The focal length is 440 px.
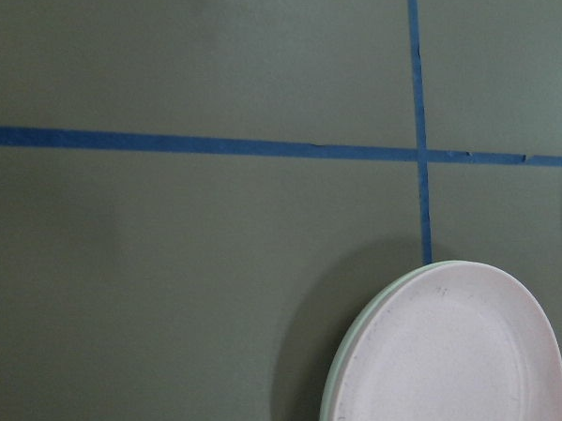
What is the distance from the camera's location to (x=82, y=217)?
23.9cm

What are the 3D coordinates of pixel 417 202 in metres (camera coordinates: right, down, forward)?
(0.106, -0.007, 0.342)

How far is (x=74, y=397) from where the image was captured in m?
0.234

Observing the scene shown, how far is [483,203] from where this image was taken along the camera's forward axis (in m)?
0.373

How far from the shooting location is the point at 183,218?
263mm

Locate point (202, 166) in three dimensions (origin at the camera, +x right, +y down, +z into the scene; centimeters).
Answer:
(-4.9, -2.7, 26.9)

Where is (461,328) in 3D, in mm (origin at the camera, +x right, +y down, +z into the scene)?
(138, 91, 334)

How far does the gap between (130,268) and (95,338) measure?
0.042 metres

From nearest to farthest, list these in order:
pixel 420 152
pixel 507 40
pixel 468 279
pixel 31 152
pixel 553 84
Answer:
pixel 31 152, pixel 468 279, pixel 420 152, pixel 507 40, pixel 553 84

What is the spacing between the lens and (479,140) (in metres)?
0.374

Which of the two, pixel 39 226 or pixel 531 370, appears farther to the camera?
pixel 531 370

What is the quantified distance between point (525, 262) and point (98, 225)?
1.178 feet

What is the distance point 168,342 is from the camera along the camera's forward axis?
256 millimetres

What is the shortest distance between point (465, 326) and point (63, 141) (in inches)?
12.10

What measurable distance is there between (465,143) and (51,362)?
0.338 metres

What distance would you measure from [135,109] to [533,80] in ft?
1.182

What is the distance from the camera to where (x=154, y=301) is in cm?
25.4

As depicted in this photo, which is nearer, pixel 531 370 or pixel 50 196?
pixel 50 196

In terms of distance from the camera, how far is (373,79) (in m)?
0.328

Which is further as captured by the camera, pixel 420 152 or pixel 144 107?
pixel 420 152

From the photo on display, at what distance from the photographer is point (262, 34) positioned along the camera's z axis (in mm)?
290

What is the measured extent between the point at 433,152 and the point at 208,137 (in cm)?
18.6

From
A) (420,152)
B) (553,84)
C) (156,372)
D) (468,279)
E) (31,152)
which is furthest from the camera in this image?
(553,84)
